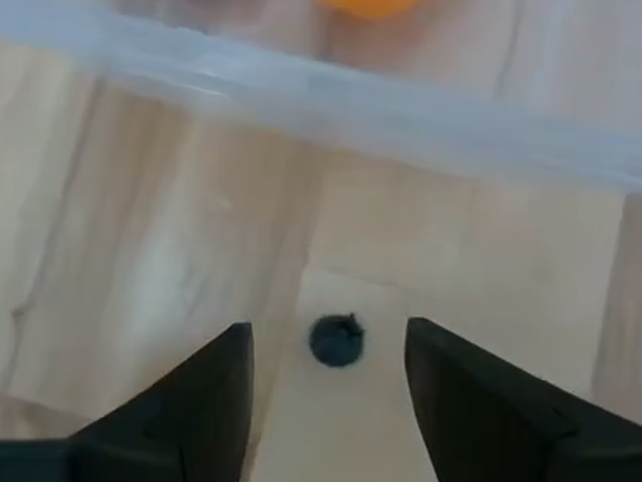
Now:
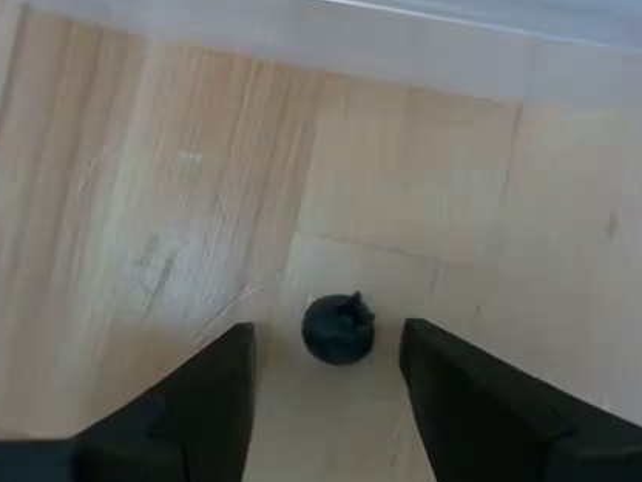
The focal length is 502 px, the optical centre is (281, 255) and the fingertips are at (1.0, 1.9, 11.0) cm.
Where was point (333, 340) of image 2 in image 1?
[332, 348]
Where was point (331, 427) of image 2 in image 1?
[330, 415]
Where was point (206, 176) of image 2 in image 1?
[236, 220]
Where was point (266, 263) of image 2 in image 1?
[282, 288]
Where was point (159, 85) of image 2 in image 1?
[203, 147]
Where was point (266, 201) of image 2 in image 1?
[284, 241]
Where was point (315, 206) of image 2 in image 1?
[321, 247]
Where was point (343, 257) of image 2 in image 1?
[341, 286]
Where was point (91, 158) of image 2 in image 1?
[147, 200]
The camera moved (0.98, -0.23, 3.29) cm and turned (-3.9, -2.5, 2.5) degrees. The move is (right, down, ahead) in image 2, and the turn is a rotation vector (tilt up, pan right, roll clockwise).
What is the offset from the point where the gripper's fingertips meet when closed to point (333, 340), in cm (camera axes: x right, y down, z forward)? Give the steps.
Same point in image 1: (332, 348)
Lens distortion: small
Without the rotation = (332, 348) rotated by (3.9, 2.5, -2.5) degrees = (357, 311)
Shift in y = 311 - 340 = -29 px
Pixels from centre = 311 - 255 = 56 px
Depth = (focal length * move down - pixels from centre * move ahead) / shift = (502 * (-0.23) - 56 * 3.29) / (-29) = (-115.46 - 184.24) / (-29) = -299.7 / (-29) = 10.3 cm
Right of the camera = (x - centre x) * depth / focal length = (333 - 281) * 10.3 / 502 = 1.1 cm
Down from the camera = (y - centre y) * depth / focal length = (340 - 255) * 10.3 / 502 = 1.7 cm
Offset = (right, down, depth) - fingertips = (1.1, 1.7, 10.3) - (1.0, 1.9, 11.0) = (0.1, -0.2, -0.7) cm
If I closed now, would that point be between the fingertips? yes
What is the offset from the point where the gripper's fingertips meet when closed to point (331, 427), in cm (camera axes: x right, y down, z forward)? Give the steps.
Same point in image 1: (330, 415)
Lens distortion: small
Without the rotation = (330, 415) rotated by (3.9, 2.5, -2.5) degrees = (357, 376)
Shift in y = 376 - 427 = -51 px
Pixels from centre = 376 - 255 = 121 px
Depth = (focal length * move down - pixels from centre * move ahead) / shift = (502 * (-0.23) - 121 * 3.29) / (-51) = (-115.46 - 398.09) / (-51) = -513.55 / (-51) = 10.1 cm
Right of the camera = (x - centre x) * depth / focal length = (331 - 281) * 10.1 / 502 = 1.0 cm
Down from the camera = (y - centre y) * depth / focal length = (427 - 255) * 10.1 / 502 = 3.5 cm
Offset = (right, down, depth) - fingertips = (1.0, 3.5, 10.1) - (1.0, 1.9, 11.0) = (0.0, 1.6, -0.9) cm
If I closed now, would that point be between the fingertips? maybe
